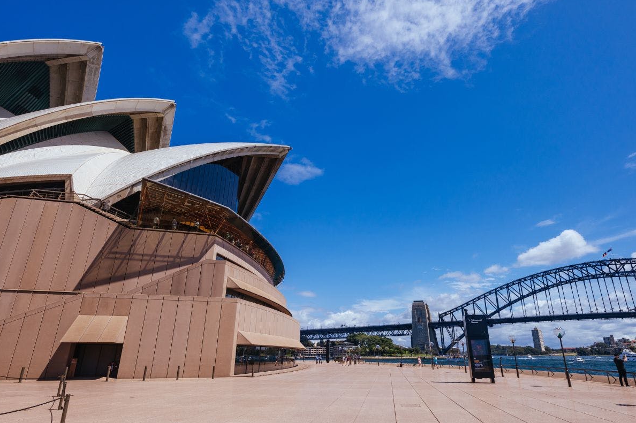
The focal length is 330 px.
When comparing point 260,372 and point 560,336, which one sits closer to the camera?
point 560,336

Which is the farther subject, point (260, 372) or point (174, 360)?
point (260, 372)

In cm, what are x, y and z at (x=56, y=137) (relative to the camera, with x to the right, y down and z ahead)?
(-3419, -956, 4597)

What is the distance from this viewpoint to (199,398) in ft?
44.8

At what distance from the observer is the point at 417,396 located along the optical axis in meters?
14.6

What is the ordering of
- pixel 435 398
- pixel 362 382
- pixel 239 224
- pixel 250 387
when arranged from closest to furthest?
pixel 435 398 < pixel 250 387 < pixel 362 382 < pixel 239 224

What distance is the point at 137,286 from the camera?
27.3 metres

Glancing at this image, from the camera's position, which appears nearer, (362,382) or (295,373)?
(362,382)

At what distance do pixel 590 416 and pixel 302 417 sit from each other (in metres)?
8.59

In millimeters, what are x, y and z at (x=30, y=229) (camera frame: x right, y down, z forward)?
(-22119, 1441, 26891)

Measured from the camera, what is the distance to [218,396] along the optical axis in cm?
1426

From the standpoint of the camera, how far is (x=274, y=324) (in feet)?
110

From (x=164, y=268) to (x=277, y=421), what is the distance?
22385 millimetres

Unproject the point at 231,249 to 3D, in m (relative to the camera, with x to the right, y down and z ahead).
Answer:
(-8.32, 3.73, 32.49)

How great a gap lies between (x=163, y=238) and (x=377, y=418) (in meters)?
24.6

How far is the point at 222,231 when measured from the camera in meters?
36.3

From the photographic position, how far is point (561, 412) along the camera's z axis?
394 inches

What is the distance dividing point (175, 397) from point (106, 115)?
46.2 metres

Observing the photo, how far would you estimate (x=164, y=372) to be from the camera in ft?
74.4

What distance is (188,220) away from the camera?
3570 cm

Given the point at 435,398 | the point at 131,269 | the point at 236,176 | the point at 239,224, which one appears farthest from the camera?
the point at 236,176

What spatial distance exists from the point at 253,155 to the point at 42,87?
3032cm

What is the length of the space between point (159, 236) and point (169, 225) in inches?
323
